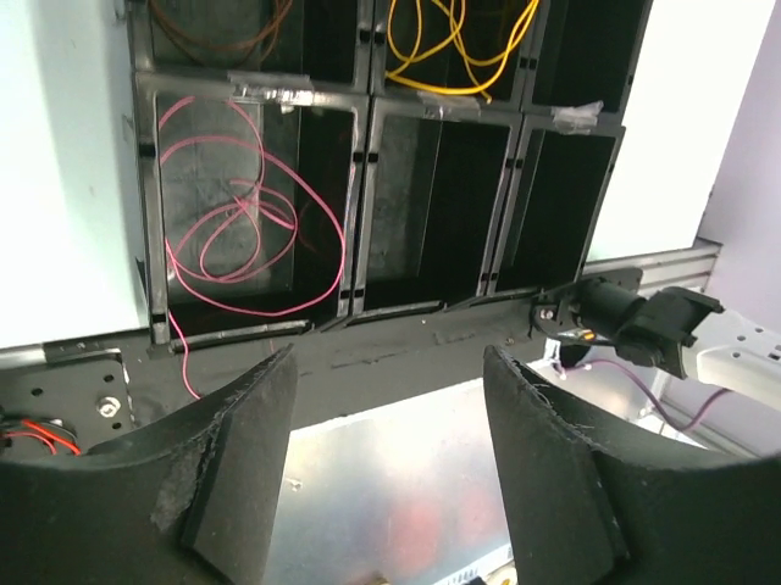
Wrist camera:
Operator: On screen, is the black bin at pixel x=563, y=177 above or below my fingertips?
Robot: Above
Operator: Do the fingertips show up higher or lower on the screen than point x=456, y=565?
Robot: Higher
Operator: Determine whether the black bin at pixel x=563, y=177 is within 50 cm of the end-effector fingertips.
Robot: Yes
